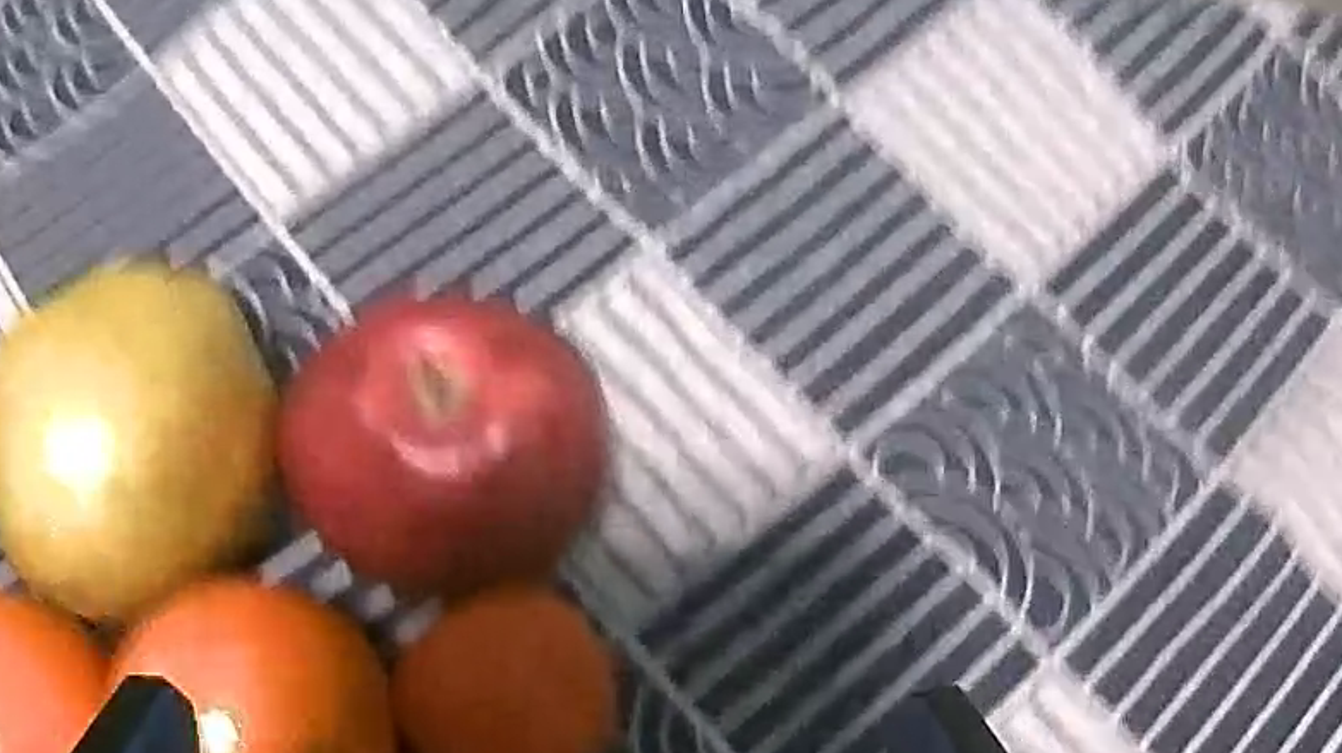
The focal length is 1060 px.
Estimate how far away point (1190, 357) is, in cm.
25.4
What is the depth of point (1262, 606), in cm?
22.2
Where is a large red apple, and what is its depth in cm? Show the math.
Position in the image: (443, 439)
Endpoints: (278, 445), (606, 445)
Apparent span = 606 − 278 = 328 px
Actual span ≈ 6.9 cm
Depth = focal length × actual span ÷ apparent span = 1060 × 6.9 ÷ 328 = 22.3 cm
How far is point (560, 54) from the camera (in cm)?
29.7
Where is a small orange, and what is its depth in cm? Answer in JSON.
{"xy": [282, 680], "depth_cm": 18.8}
